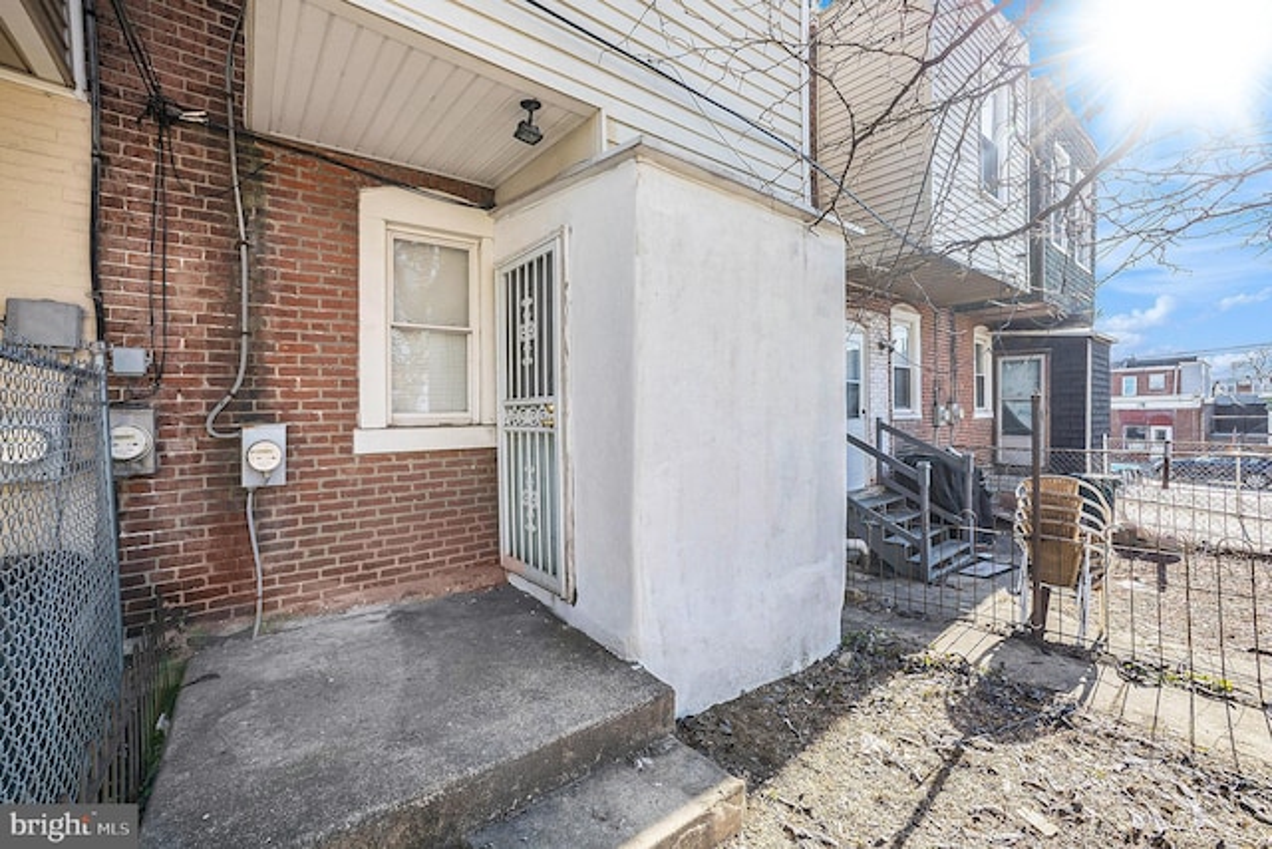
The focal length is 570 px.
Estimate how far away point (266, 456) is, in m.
3.43
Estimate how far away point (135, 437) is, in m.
3.12
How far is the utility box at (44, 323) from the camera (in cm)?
287.3
